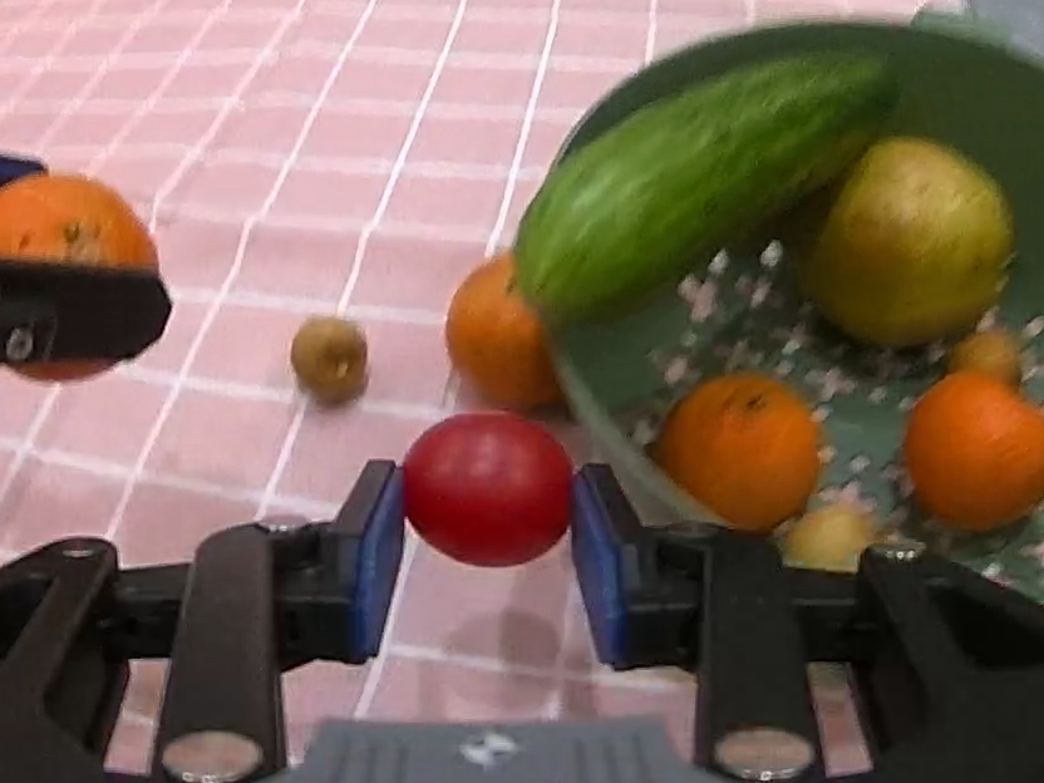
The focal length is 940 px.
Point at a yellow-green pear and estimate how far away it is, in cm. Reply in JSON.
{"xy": [905, 241], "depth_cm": 24.4}
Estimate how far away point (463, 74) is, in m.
0.414
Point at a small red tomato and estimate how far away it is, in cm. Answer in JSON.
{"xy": [487, 490], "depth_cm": 13.6}
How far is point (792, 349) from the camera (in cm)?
28.9
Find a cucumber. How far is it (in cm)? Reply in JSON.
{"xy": [694, 183], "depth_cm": 19.9}
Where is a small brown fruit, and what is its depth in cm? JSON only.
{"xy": [328, 356], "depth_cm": 28.4}
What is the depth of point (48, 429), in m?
0.293
